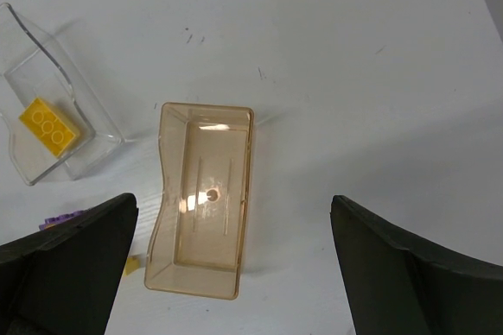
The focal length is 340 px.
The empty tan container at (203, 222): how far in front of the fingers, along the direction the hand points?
Around 3.6 in to go.
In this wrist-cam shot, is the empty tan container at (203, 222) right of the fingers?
no
